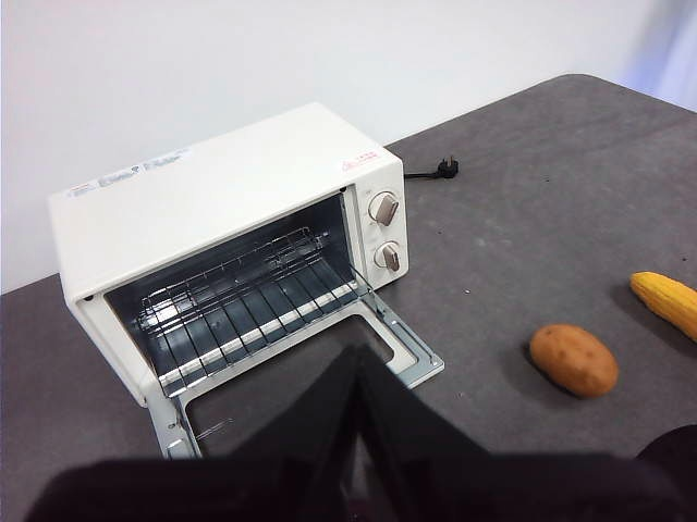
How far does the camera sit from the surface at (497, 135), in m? 0.951 m.
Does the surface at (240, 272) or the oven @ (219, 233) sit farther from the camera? The surface at (240, 272).
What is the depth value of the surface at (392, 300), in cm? 66.6 cm.
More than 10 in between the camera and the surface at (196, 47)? Yes.
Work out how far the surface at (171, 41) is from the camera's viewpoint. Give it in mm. 698 mm.
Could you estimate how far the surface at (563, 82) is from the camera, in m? 1.085 m.
